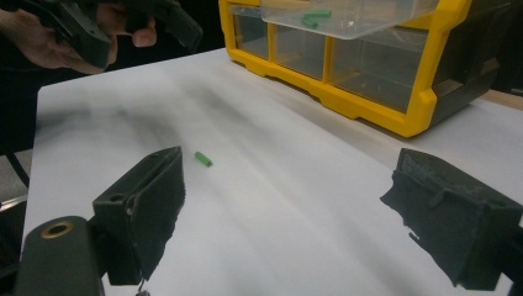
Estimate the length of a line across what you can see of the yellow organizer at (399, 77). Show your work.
Real size ≈ 34.1 cm
Edge pixels: (247, 68), (496, 68)
Size in the image = 496 - 247 = 249 px
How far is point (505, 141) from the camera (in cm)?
26.7
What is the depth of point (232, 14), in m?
0.484
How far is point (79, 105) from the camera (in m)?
0.416
